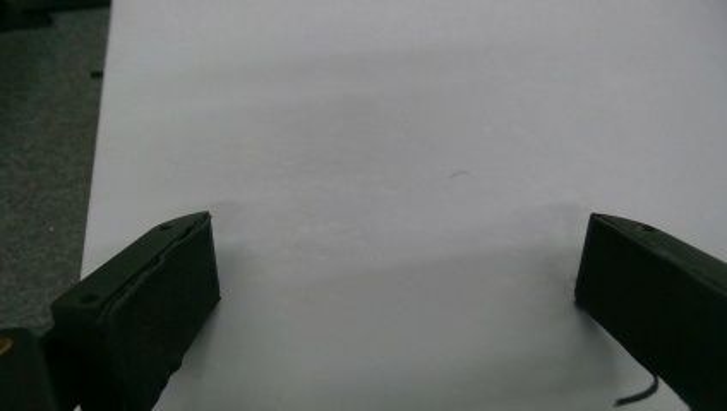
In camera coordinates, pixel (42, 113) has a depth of 79 cm.
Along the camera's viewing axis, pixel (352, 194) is 11 cm out.
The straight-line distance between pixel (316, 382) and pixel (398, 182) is 6 cm.
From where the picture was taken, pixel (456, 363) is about 10 cm away.
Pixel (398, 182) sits 11 cm from the camera.
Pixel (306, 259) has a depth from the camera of 11 cm.
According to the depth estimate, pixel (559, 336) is 9 cm from the camera.
